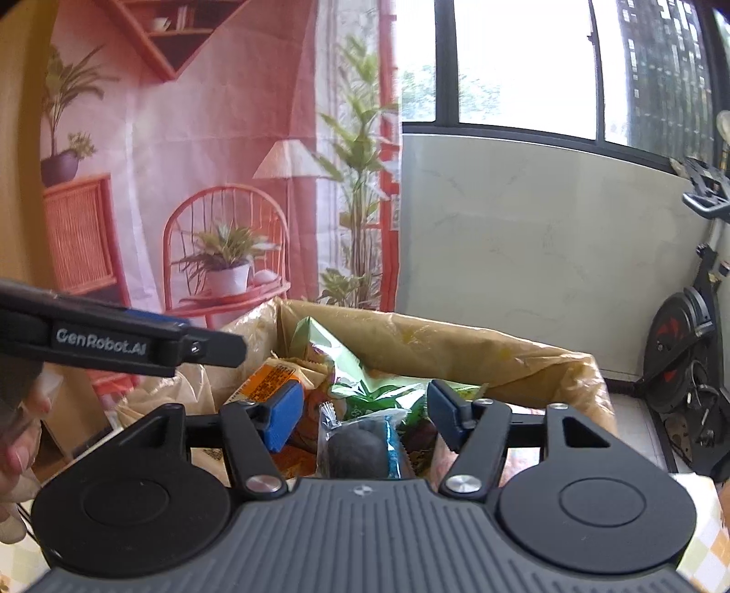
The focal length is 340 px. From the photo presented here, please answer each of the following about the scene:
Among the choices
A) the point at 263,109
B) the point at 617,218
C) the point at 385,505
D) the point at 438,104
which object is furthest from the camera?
the point at 438,104

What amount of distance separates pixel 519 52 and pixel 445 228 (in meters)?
1.07

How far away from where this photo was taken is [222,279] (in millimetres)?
1071

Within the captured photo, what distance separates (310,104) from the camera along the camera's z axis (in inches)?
41.95

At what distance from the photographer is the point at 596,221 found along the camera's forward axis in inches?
51.18

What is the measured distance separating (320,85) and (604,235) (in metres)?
1.41

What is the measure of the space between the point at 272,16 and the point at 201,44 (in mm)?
283

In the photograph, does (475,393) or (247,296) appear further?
(247,296)

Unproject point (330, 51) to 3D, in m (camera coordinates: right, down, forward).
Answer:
(-0.122, -0.935, 1.030)

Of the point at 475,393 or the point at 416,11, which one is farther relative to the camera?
the point at 416,11

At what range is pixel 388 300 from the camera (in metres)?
1.58

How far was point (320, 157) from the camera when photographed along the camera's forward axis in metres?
1.16

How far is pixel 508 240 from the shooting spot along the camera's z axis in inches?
60.02

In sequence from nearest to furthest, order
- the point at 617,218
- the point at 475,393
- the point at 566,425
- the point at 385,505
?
the point at 385,505 < the point at 566,425 < the point at 475,393 < the point at 617,218

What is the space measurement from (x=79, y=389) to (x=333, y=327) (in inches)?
43.19

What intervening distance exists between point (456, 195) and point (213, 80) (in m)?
1.19

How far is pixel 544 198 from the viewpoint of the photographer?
1384 mm

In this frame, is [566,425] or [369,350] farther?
[369,350]

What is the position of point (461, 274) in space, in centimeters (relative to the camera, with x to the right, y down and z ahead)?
(50.2, -12.7, 168.0)

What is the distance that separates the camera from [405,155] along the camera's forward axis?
1594 millimetres

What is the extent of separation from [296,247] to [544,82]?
58.25 inches

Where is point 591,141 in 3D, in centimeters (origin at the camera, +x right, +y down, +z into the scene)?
(112.8, -77.9, 125.6)

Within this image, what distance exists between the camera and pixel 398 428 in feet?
0.79
